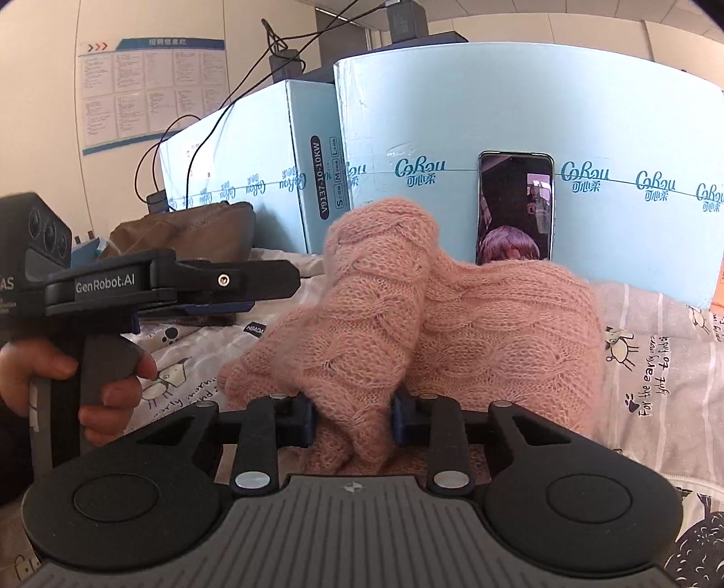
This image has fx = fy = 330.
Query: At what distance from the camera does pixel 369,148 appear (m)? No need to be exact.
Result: 0.34 meters
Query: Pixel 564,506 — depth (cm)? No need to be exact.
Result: 4 centimeters
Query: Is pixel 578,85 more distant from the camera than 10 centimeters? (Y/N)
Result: Y
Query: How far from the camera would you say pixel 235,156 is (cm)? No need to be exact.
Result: 48 centimeters
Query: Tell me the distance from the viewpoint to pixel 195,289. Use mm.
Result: 132 millimeters
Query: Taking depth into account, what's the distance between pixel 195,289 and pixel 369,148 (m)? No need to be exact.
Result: 0.28 meters
